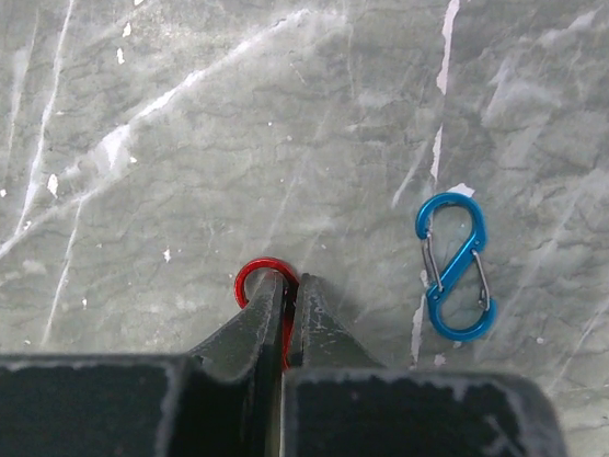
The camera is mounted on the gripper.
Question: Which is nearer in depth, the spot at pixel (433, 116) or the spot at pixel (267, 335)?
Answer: The spot at pixel (267, 335).

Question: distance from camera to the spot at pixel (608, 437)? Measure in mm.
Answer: Around 152 millimeters.

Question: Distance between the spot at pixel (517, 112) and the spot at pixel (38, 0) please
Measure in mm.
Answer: Around 167 millimeters.

